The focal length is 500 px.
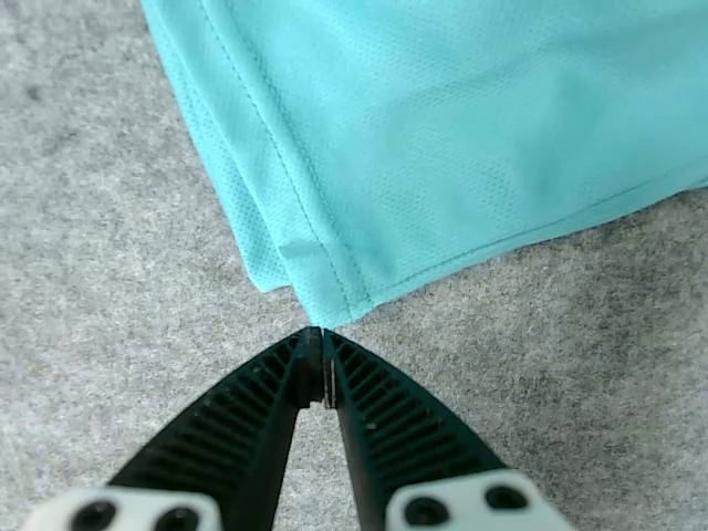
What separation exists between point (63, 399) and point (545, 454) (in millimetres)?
176

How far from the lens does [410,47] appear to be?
13.7cm

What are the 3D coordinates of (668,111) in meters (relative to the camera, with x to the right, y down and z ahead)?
(0.091, -0.042, 0.140)

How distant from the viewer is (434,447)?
0.288 ft

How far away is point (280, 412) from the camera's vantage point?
0.336 ft

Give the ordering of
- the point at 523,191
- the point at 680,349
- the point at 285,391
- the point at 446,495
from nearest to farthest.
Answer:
the point at 446,495 → the point at 285,391 → the point at 523,191 → the point at 680,349

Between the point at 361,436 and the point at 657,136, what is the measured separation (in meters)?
0.12

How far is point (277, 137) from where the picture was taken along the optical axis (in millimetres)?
144

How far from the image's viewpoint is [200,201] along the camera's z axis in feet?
0.50

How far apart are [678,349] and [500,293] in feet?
0.22

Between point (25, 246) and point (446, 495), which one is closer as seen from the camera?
point (446, 495)

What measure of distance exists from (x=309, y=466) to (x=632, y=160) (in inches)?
5.90

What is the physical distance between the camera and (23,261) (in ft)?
0.52

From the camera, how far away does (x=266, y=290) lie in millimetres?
160

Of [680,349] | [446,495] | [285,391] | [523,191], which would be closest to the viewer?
[446,495]

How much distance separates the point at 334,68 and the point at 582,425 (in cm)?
15.1

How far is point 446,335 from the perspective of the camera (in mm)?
170

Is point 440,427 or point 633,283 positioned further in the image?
point 633,283

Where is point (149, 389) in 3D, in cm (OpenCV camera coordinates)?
(-6.7, 4.5, 17.8)

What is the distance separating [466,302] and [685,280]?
7.0 centimetres

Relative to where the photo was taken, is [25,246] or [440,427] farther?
[25,246]

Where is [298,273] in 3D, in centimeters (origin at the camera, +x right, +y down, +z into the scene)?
(-1.2, 0.4, 14.7)

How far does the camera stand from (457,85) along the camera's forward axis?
5.52 inches
